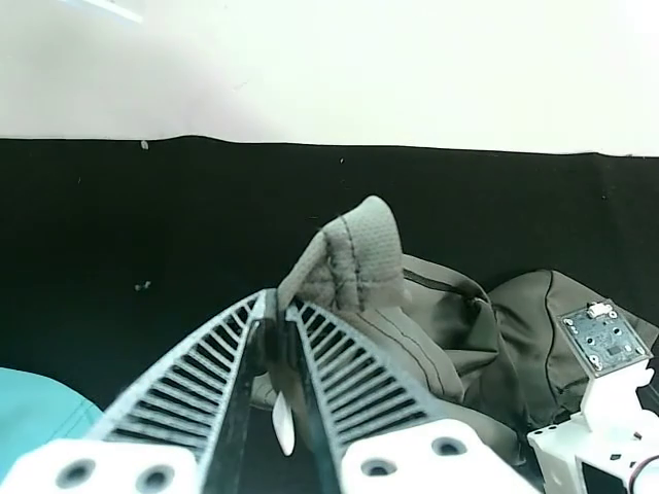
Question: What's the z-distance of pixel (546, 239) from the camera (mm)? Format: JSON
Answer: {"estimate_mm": 434}

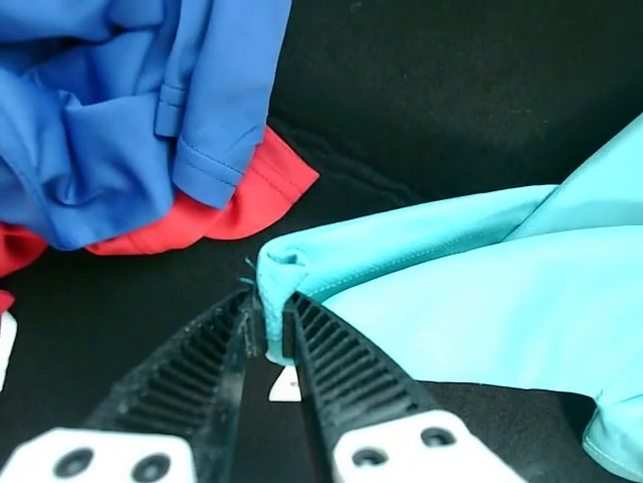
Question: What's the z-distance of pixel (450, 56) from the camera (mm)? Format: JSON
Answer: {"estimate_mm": 231}

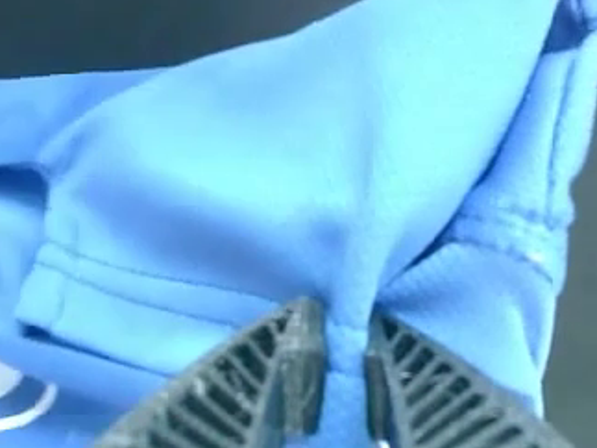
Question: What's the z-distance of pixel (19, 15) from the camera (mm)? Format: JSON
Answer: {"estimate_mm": 298}

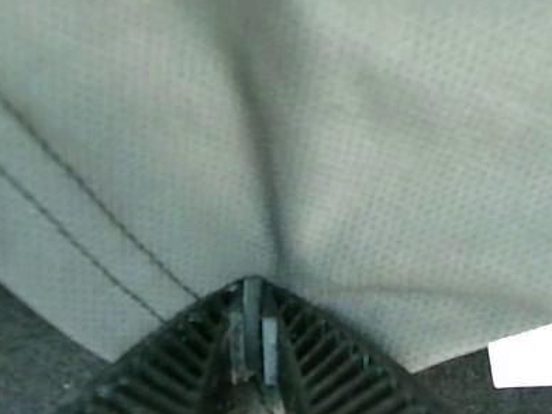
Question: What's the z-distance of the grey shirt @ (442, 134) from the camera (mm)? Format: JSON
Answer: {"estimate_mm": 123}

